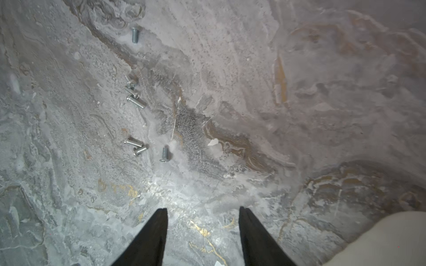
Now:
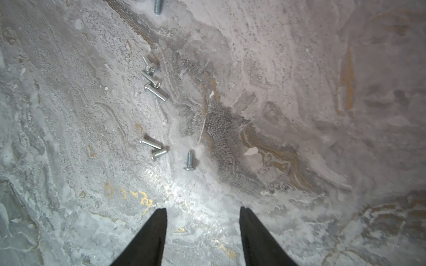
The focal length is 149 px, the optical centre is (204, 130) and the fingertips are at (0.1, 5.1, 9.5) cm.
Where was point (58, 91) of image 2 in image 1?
[61, 108]
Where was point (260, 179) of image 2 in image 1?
[222, 164]
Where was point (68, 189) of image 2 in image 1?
[68, 189]
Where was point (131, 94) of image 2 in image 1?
[118, 105]
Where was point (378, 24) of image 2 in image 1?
[297, 36]
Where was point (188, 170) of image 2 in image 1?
[164, 162]
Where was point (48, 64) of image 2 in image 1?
[53, 88]
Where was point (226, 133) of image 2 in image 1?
[192, 129]
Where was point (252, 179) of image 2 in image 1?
[216, 165]
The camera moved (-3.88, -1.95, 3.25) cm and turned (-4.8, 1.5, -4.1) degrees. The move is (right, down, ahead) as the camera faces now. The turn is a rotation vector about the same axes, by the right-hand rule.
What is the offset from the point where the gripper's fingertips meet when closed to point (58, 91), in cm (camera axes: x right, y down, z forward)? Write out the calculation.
Match in image 1: (61, 108)
Lens distortion: small
With the camera's turn undone = (61, 108) rotated by (4.8, -1.5, 4.1) degrees = (53, 83)
Shift in y = 83 - 91 = -8 px, too small to triangulate
Depth: about 16.6 cm
Right of the camera: about -16.3 cm
Down from the camera: about -4.1 cm
Offset = (right, down, depth) - fingertips = (-16.3, -4.1, 16.6) - (0.1, 5.1, 9.5) = (-16.4, -9.2, 7.1) cm
Between the fingers? no
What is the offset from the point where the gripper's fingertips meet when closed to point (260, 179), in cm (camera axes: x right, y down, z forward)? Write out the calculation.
Match in image 1: (222, 164)
Lens distortion: small
With the camera's turn undone = (222, 164) rotated by (4.8, -1.5, 4.1) degrees = (216, 152)
Shift in x = 216 - 260 = -44 px
Pixels from centre = 216 - 204 = 12 px
Depth = (focal length * move right - pixels from centre * move ahead) / shift = (149 * (-3.88) - 12 * 3.25) / (-44) = (-578.12 - 39) / (-44) = -617.12 / (-44) = 14.0 cm
Right of the camera: about 5.3 cm
Down from the camera: about 4.3 cm
Offset = (right, down, depth) - fingertips = (5.3, 4.3, 14.0) - (0.1, 5.1, 9.5) = (5.2, -0.8, 4.5) cm
Between the fingers? no
